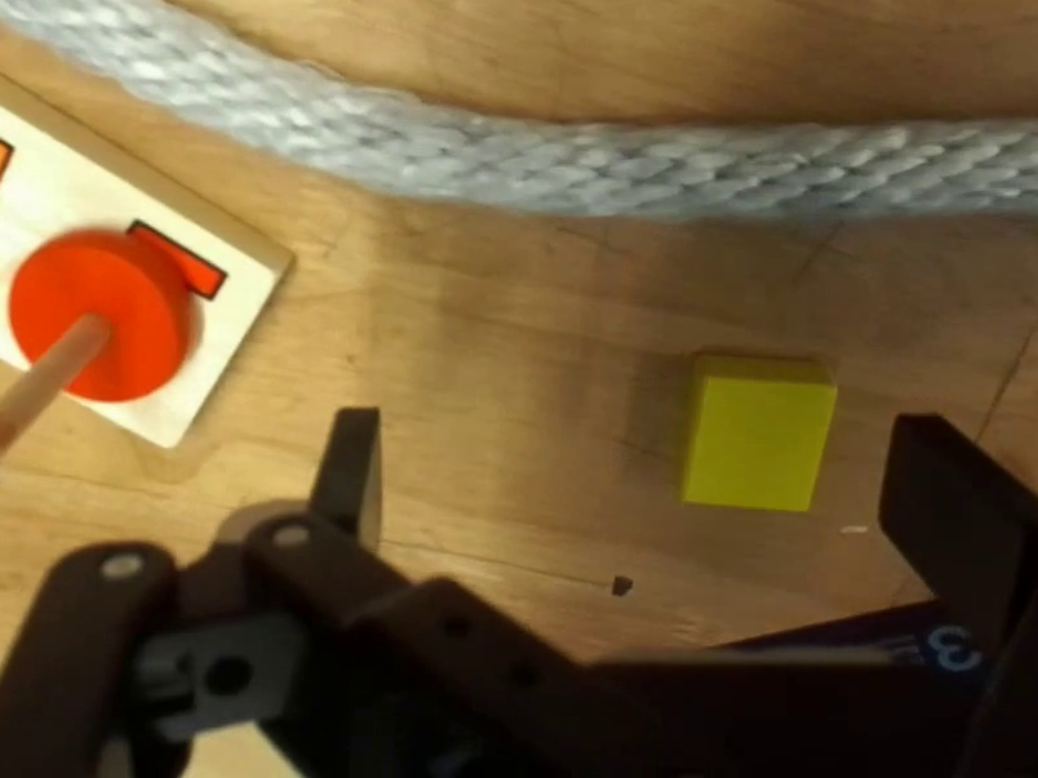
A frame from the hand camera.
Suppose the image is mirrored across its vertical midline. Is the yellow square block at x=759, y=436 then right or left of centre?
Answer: left
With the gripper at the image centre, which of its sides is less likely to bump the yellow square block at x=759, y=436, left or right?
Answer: left
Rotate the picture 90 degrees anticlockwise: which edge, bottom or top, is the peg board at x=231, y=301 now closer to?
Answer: bottom
